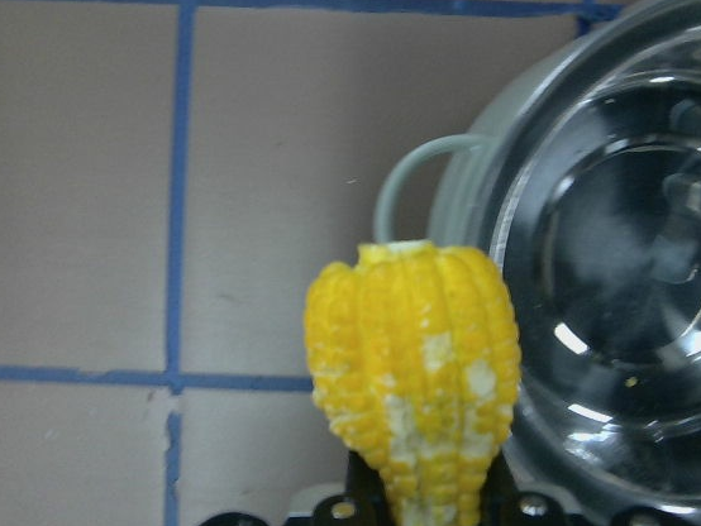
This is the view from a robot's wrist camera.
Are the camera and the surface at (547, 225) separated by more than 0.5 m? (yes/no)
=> no
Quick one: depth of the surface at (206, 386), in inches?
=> 14.4 in
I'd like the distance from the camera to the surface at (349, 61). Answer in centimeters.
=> 34.0 cm
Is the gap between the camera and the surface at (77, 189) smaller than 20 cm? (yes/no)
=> no
